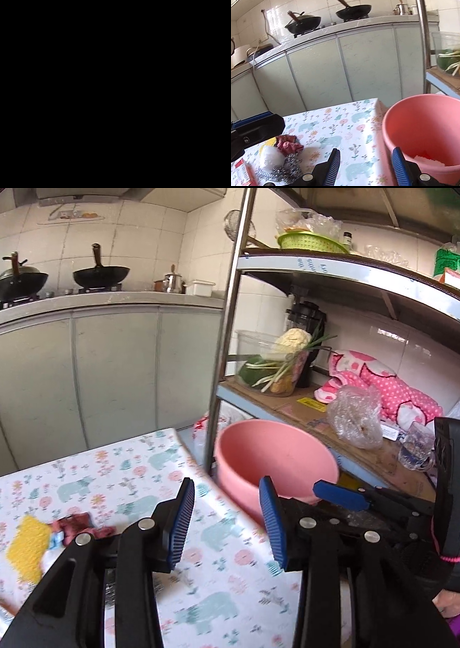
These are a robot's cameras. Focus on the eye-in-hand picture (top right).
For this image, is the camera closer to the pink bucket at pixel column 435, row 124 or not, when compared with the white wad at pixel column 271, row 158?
no
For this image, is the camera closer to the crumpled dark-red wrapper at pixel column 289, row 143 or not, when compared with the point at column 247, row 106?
yes
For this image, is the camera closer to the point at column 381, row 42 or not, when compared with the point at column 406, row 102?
no
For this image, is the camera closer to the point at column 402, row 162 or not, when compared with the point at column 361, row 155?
yes
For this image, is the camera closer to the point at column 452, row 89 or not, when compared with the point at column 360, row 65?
yes
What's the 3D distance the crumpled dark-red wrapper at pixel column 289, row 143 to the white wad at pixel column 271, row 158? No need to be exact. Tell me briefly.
About 0.05m, straight-line.
